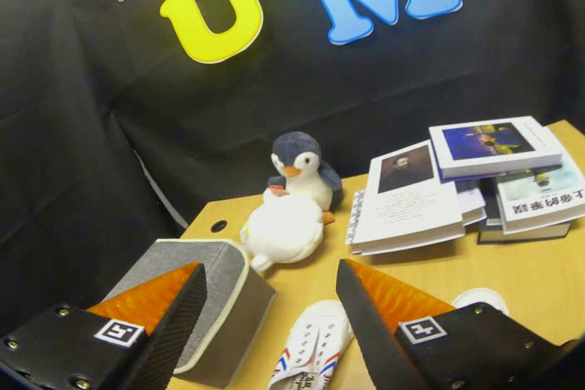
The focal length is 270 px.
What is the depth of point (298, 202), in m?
0.51
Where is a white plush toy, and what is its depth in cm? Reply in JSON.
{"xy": [282, 233], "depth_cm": 46.9}
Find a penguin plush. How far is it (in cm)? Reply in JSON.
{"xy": [308, 177], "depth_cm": 55.2}
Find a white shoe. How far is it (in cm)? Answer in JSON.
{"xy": [319, 337], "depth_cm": 27.3}
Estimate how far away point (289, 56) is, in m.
0.65
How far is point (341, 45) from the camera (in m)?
0.58
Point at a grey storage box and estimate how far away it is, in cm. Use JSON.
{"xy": [241, 294], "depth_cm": 36.2}
